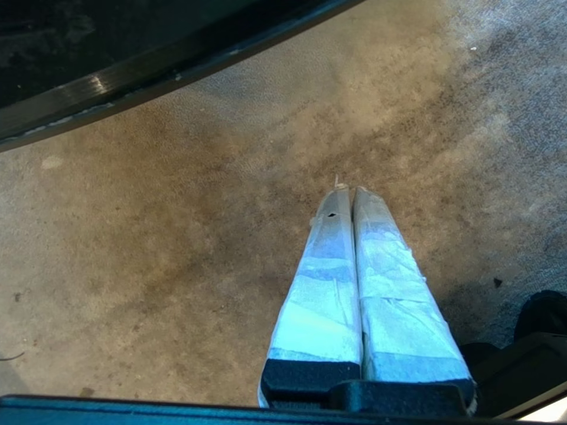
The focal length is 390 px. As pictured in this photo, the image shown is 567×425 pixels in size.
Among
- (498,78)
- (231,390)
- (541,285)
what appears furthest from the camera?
(231,390)

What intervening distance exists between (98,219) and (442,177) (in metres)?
0.470

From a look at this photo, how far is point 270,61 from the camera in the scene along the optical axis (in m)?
0.488

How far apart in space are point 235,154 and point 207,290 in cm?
19.6

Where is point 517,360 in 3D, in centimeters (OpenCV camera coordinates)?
(22.0, 14.0, 33.6)

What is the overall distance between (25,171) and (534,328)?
71.5cm

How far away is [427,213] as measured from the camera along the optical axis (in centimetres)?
50.4

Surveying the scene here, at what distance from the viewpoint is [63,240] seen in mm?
555

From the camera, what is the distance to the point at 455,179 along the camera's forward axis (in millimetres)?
493

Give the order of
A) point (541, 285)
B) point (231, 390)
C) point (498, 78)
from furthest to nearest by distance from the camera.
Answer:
1. point (231, 390)
2. point (541, 285)
3. point (498, 78)

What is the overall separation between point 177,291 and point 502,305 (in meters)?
0.465

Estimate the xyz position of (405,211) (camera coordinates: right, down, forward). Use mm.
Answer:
(166, -2, 506)

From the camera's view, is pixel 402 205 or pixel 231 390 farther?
pixel 231 390

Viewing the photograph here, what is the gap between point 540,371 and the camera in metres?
0.308

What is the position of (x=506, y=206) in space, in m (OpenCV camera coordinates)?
(0.303, -0.008, 0.493)

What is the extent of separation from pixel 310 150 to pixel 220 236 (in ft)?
0.559

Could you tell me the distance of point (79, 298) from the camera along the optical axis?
0.569m

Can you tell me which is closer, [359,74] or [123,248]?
[359,74]

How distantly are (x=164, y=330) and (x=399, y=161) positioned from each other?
1.348 feet

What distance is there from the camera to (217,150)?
51.4 cm

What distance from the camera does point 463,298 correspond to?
1.707 ft

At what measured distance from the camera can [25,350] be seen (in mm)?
592

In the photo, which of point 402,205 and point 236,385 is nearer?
point 402,205
